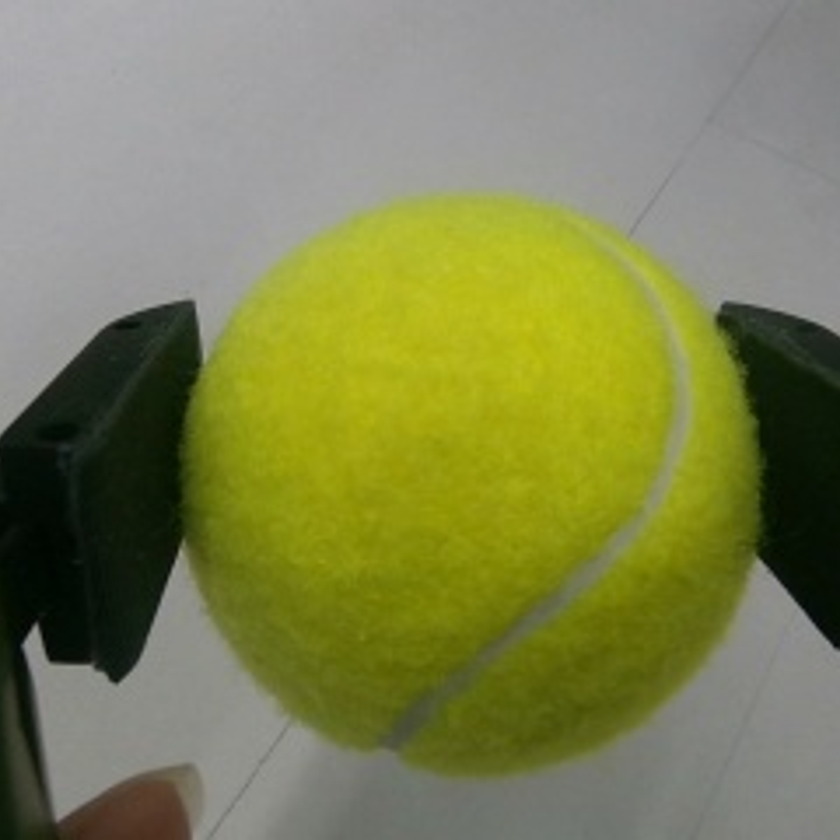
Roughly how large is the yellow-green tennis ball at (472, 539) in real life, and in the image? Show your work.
Actual size ≈ 6.8 cm
Edge pixels: (472, 197), (472, 771)
Apparent size = 771 − 197 = 574 px
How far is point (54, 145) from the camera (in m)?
0.260
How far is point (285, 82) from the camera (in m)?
0.275
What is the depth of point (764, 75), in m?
0.286
